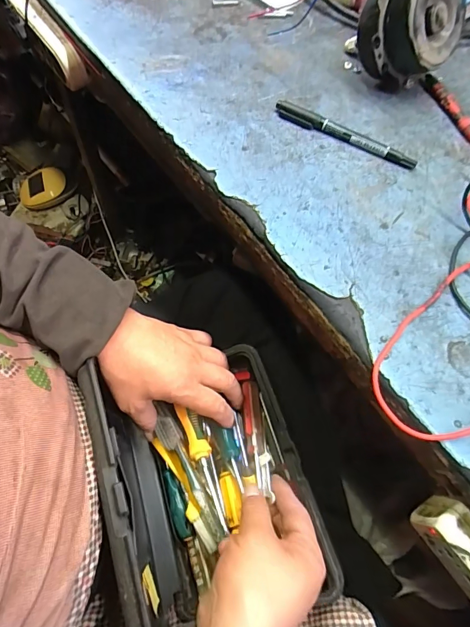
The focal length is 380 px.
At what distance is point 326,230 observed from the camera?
31.9cm

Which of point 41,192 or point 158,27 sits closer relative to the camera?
point 158,27

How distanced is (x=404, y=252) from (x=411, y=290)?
35 millimetres

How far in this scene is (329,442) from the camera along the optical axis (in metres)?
0.786

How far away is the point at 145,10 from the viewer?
0.427m

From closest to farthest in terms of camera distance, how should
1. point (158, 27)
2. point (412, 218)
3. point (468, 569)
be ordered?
point (468, 569), point (412, 218), point (158, 27)

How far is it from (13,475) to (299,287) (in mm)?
236

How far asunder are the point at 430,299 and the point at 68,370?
0.303 m

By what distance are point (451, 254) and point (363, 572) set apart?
0.333 meters

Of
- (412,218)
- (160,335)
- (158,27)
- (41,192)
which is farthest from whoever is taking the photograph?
(41,192)

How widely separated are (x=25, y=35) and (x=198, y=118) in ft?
1.091

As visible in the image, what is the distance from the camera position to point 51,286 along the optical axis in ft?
1.041

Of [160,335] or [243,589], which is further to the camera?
[160,335]

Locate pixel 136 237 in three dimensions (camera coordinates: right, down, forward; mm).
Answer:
(-337, -260, 1242)

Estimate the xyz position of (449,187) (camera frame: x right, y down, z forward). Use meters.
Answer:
(0.183, -0.111, 0.352)

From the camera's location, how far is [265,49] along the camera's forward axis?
0.420 metres

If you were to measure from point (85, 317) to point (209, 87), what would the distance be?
10.43 inches

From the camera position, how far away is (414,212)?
0.337m

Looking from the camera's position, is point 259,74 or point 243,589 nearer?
point 243,589

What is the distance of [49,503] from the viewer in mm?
251

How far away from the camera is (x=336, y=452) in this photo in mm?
776

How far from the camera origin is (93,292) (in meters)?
0.337

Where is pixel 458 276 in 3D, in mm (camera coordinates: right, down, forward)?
(166, -30, 313)
